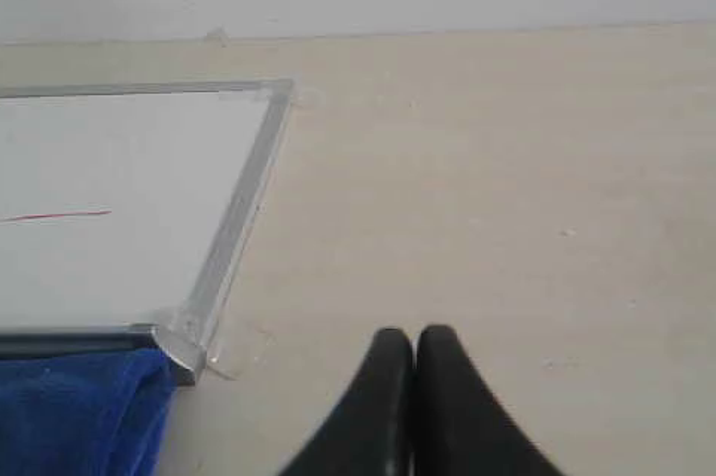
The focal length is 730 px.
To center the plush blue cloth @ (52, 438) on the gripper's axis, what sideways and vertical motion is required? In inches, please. Move 5.4 inches left and 4.6 inches down.
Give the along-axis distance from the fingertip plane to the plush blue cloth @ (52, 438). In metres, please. About 0.131 metres.
